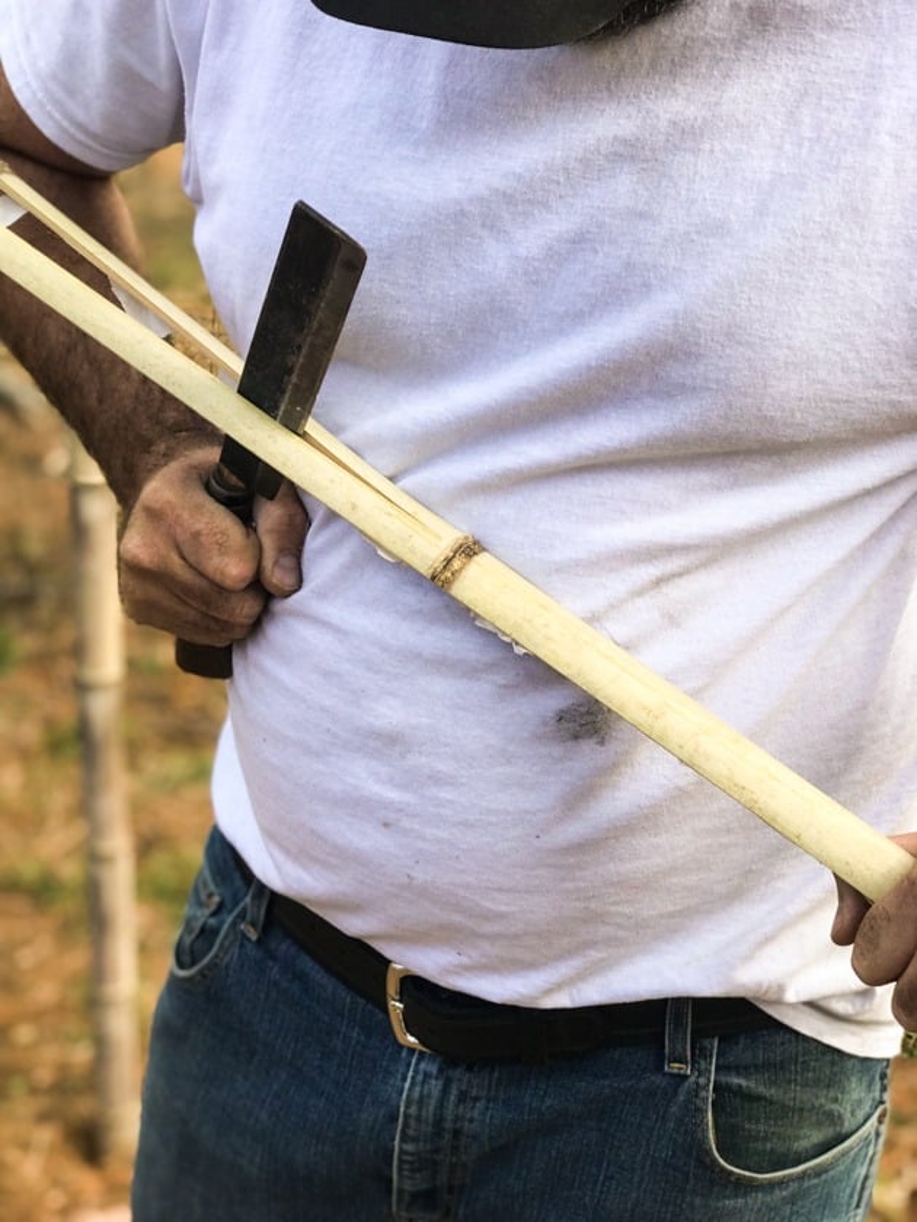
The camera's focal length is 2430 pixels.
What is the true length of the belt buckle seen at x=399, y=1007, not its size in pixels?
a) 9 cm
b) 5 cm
b

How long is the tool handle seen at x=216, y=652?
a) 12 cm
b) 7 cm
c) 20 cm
a

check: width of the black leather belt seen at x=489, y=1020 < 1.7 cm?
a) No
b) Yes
a

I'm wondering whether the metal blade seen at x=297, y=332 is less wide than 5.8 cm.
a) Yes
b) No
a

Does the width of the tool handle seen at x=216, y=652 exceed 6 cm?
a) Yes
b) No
b

